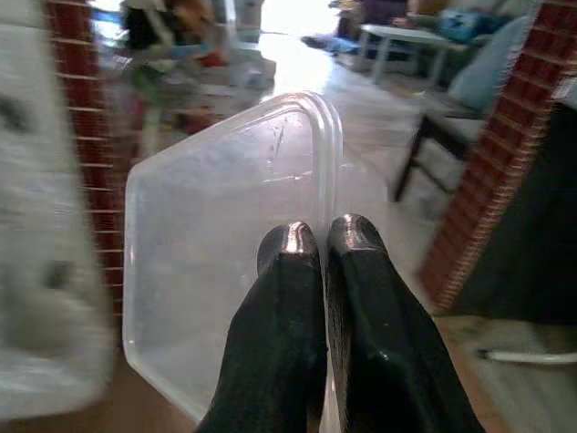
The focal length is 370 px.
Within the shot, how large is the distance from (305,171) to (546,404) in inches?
43.53

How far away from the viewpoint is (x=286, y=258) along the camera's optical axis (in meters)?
0.073

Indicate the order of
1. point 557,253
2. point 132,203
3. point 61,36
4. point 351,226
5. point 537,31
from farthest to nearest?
point 557,253
point 537,31
point 61,36
point 132,203
point 351,226

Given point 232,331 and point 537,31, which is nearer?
point 232,331

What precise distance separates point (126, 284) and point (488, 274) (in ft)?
3.377

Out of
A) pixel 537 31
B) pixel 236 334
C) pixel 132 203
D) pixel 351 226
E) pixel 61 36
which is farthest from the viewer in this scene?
pixel 537 31

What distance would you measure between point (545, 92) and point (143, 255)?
87.7 cm

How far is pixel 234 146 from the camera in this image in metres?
0.132

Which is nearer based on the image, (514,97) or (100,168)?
(100,168)

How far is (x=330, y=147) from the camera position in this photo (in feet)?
0.324

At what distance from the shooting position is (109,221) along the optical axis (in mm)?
670

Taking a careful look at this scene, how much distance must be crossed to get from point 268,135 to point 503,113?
92.5 cm

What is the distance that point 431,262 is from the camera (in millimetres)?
1122

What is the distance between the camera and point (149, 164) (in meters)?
0.162

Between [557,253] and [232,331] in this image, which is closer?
[232,331]

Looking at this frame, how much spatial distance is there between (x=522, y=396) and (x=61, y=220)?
3.612 feet

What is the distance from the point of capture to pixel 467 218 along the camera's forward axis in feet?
3.188

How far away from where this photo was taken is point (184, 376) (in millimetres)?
154

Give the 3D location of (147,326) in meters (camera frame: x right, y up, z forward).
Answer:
(-0.066, -0.051, 0.173)

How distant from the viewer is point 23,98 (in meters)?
0.524

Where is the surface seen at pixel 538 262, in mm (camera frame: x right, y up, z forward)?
(653, -119, 970)

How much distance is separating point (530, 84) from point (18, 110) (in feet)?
3.140

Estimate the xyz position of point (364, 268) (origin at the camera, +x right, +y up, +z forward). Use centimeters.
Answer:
(1.4, -1.0, 7.1)
